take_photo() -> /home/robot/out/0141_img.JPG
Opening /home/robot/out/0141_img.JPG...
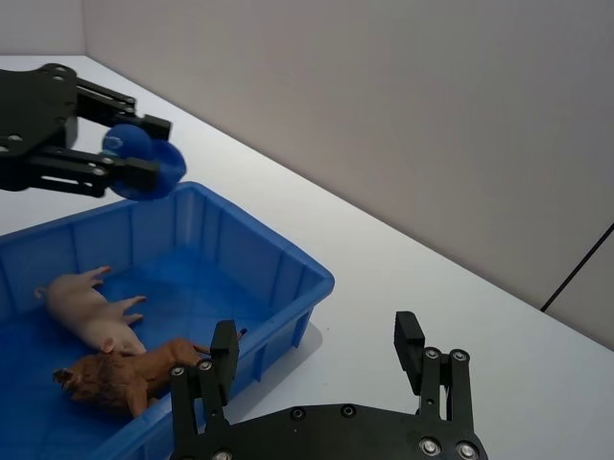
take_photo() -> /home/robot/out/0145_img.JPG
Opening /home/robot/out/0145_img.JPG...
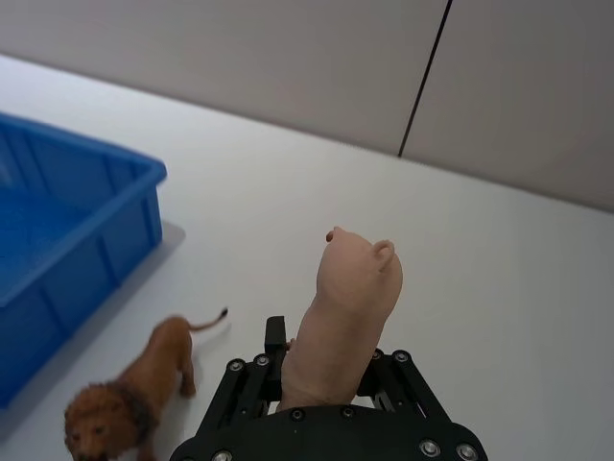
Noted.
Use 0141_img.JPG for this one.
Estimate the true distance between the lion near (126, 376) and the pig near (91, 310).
63 mm
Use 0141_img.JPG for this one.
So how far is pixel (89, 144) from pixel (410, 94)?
431 mm
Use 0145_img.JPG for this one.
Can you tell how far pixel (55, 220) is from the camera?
314 mm
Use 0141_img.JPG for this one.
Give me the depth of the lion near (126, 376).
226 mm
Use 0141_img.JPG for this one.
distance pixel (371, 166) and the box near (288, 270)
260 mm
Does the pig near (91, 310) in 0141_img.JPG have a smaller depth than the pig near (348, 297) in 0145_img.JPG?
No
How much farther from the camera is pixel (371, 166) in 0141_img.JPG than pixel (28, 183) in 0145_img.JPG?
184 mm
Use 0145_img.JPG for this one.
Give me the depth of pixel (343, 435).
102 mm
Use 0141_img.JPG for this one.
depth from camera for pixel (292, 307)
256 mm
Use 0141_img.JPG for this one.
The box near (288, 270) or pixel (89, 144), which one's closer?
The box near (288, 270)
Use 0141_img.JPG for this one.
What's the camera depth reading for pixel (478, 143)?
428 mm
